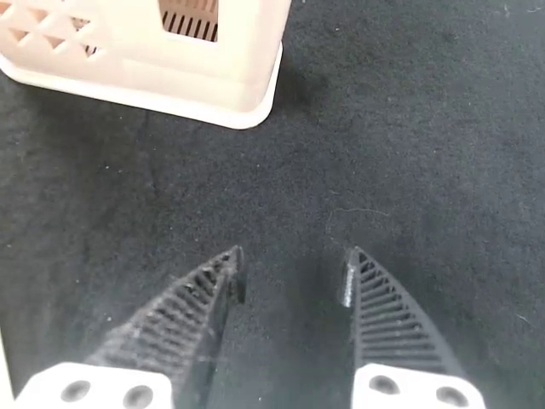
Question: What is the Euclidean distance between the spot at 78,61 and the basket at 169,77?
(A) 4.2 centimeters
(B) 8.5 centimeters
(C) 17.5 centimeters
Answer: A

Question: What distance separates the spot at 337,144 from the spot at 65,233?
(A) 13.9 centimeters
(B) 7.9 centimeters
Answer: A

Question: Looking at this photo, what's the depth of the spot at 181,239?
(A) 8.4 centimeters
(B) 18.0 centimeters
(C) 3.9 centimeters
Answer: B

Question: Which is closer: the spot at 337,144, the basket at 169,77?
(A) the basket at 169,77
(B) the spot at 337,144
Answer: A

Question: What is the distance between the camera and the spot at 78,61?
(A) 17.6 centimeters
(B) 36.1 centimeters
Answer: A

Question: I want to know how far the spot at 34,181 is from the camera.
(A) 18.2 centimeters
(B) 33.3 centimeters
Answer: A

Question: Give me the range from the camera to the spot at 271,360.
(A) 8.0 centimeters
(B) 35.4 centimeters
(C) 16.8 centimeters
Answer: C

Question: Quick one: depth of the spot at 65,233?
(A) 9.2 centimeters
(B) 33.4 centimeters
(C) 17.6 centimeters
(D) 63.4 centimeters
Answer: C

